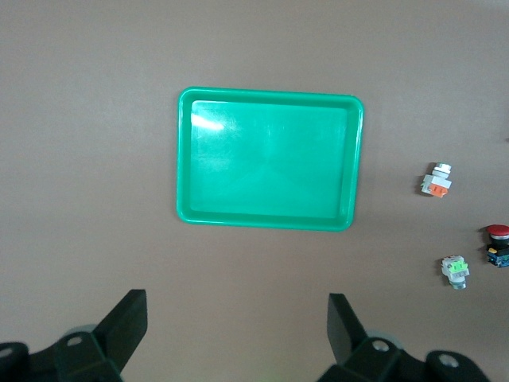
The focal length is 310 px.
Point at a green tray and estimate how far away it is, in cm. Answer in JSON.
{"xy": [270, 157], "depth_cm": 59.4}
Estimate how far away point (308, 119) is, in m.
0.582
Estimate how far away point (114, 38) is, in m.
0.558
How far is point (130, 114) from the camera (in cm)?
58.0
